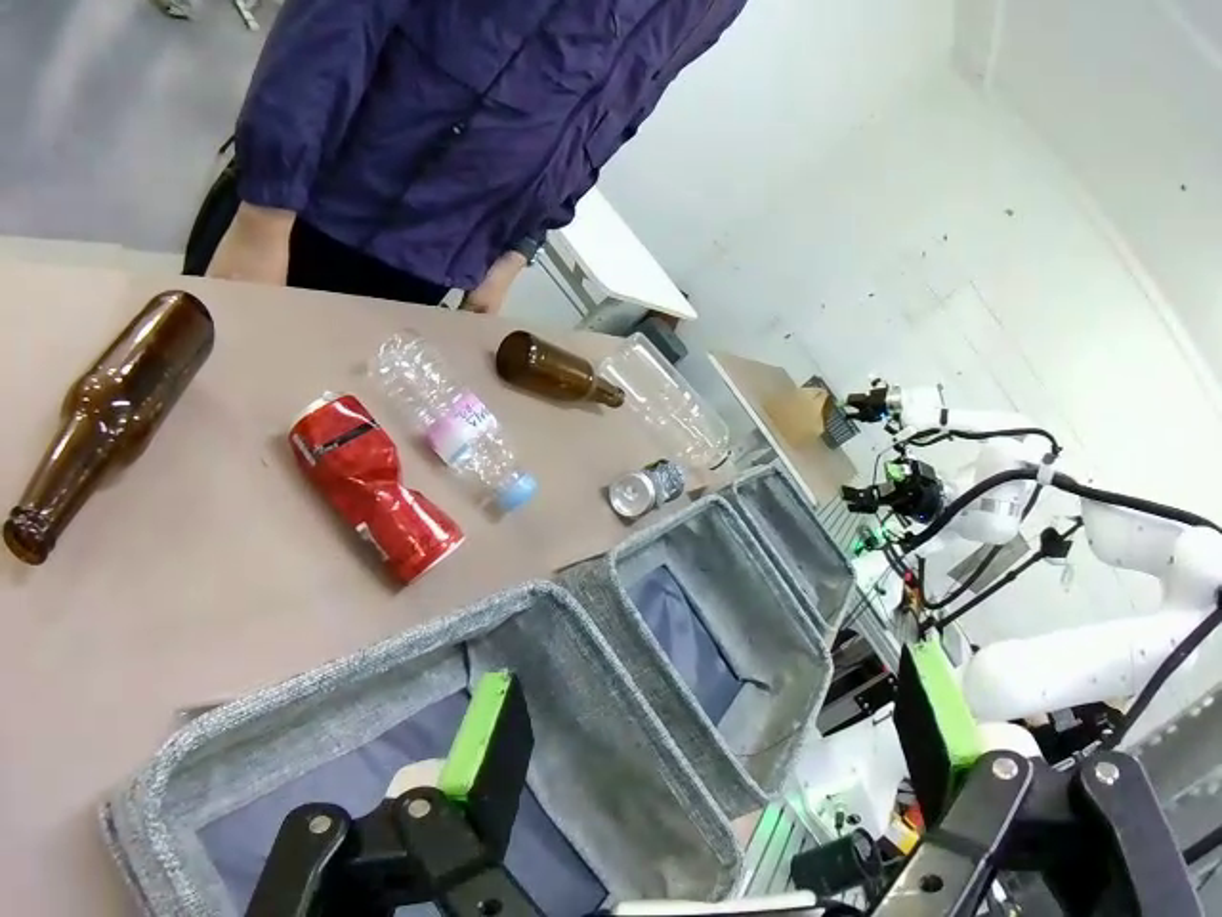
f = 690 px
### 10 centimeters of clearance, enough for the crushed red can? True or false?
true

